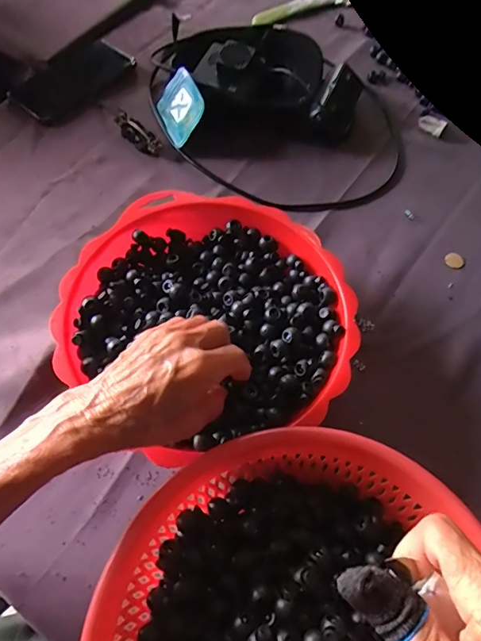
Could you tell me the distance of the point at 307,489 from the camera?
334mm

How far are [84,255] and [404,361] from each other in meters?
0.316

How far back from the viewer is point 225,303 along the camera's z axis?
0.400m

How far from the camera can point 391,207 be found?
1.733 feet

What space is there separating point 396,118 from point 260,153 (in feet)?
0.632

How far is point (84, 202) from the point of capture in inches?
20.50

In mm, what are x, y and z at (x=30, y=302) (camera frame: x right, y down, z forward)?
(-211, -18, 452)

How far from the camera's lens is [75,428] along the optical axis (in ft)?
0.876

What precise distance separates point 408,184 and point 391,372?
24.9cm

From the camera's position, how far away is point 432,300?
47.3 centimetres

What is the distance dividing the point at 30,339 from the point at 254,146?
341 millimetres

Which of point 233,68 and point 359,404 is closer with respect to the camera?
point 359,404

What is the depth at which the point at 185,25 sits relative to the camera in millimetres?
676

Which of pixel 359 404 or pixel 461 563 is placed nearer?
pixel 461 563

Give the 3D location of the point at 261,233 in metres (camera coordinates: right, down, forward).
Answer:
(0.021, -0.085, 0.439)

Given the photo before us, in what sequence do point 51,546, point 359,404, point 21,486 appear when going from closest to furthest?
point 21,486, point 51,546, point 359,404

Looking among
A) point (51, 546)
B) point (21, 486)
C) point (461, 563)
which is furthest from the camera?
point (51, 546)

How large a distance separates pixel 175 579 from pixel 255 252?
0.280 m

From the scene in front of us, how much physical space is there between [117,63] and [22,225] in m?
0.298

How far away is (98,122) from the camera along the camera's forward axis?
56.9 cm

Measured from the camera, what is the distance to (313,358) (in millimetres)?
371

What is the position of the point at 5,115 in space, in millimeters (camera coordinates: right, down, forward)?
(-300, -261, 571)

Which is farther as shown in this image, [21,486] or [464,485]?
[464,485]
